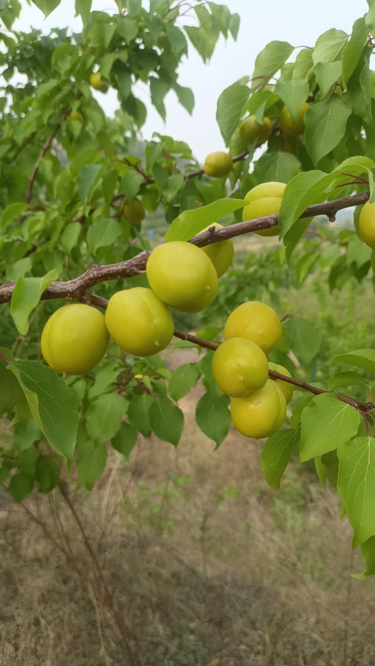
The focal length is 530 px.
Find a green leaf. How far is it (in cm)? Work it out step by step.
Pixel: (49, 403)
Edge pixels: (26, 361), (72, 457)
Apparent size = √((72 - 26)² + (457 - 361)²) = 106 px
Physical size ≈ 6.3 cm
Distance from the camera = focal length × physical size / apparent size = 530 × 6.3 / 106 = 31.5 cm
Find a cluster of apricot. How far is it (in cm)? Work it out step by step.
Pixel: (251, 370)
Edge pixels: (245, 304), (258, 438)
Apparent size = √((258 - 245)² + (438 - 304)²) = 135 px
Physical size ≈ 8.7 cm
Distance from the camera = focal length × physical size / apparent size = 530 × 8.7 / 135 = 34.2 cm
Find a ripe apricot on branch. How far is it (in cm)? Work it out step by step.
Pixel: (74, 339)
Edge pixels: (58, 372), (90, 307)
Apparent size = √((90 - 58)² + (372 - 307)²) = 72 px
Physical size ≈ 4.2 cm
Distance from the camera = focal length × physical size / apparent size = 530 × 4.2 / 72 = 30.9 cm
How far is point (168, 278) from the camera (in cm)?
29.0
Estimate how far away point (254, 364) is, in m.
0.321
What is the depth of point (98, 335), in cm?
31.3
